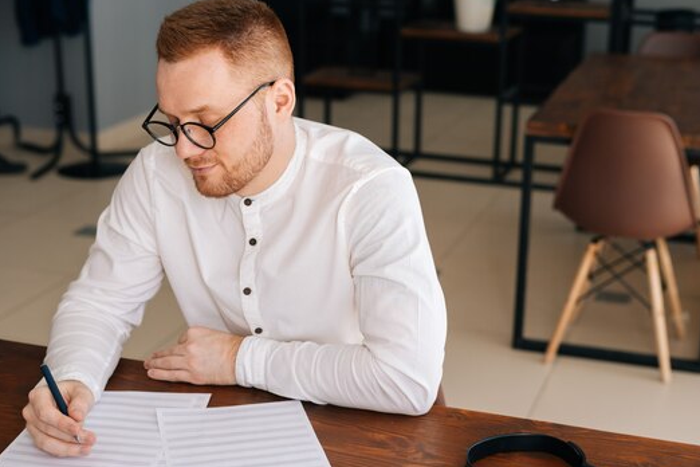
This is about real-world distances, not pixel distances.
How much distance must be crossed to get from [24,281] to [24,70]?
7.61ft

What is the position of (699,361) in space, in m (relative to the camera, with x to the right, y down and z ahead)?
(1.13, 0.41, 3.61)

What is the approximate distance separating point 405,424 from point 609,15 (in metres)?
4.59

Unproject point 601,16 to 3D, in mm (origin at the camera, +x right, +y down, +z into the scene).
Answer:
(1346, -1159, 6015)

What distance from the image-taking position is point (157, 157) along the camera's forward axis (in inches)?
80.1

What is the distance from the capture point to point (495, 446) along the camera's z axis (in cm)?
153

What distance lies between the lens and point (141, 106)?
662cm

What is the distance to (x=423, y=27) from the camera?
566 centimetres

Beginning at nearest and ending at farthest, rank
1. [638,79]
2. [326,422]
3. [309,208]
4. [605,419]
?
[326,422], [309,208], [605,419], [638,79]

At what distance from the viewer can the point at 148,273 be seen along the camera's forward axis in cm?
206

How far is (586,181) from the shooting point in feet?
11.5

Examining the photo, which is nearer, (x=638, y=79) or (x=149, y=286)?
(x=149, y=286)

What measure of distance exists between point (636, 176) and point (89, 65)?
10.2 feet

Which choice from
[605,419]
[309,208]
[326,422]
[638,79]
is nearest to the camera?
[326,422]

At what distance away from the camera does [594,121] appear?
342cm

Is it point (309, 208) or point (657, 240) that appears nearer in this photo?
point (309, 208)

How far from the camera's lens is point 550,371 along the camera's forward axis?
3.63 m

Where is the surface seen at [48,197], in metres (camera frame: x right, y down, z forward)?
(-1.44, -0.17, 5.44)

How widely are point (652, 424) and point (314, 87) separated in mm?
4756

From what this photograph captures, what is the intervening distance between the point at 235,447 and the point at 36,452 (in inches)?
10.8

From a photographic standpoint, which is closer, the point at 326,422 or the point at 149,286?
the point at 326,422

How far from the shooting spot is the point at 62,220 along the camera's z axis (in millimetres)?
5097

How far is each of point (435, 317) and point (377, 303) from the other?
0.09 m
